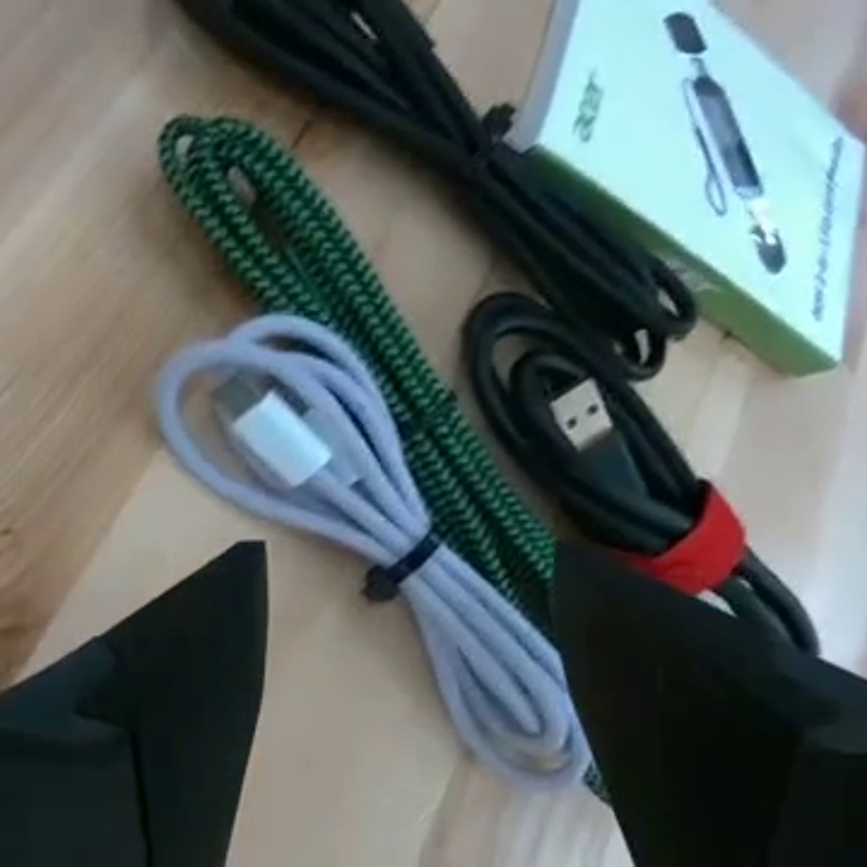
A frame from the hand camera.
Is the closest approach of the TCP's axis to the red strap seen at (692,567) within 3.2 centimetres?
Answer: No.
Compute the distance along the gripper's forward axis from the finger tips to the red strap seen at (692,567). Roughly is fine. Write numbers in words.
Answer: Five centimetres.
